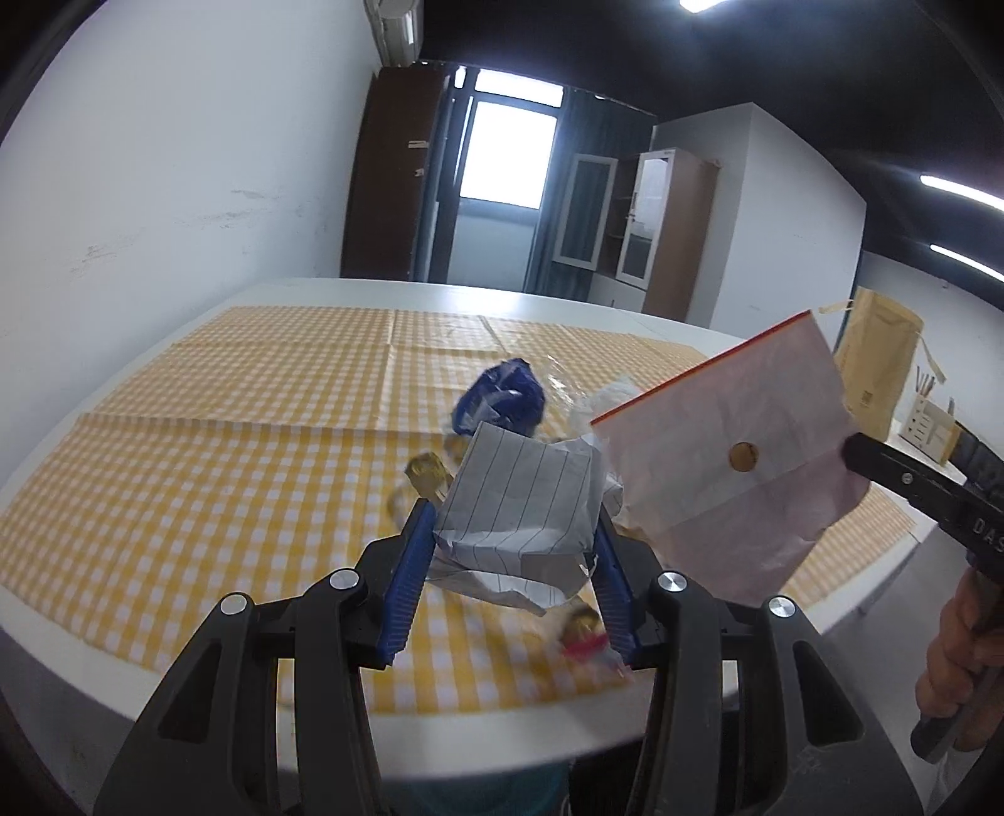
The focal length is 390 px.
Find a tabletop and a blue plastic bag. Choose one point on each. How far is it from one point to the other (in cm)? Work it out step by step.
Tabletop: at (207, 390), depth ≈ 37.3 cm
Blue plastic bag: at (502, 399), depth ≈ 36.1 cm
Offset in the image plane ≈ 36.9 cm
Depth offset = 37.3 - 36.1 = 1.2 cm
Total distance = sqrt(offset in the image plane^2 + depth offset^2) = sqrt(36.9^2 + 1.2^2) = 36.9 cm
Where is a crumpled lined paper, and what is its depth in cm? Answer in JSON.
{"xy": [520, 496], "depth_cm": 10.8}
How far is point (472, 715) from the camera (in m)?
0.153
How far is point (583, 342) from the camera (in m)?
0.803
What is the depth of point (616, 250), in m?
2.923
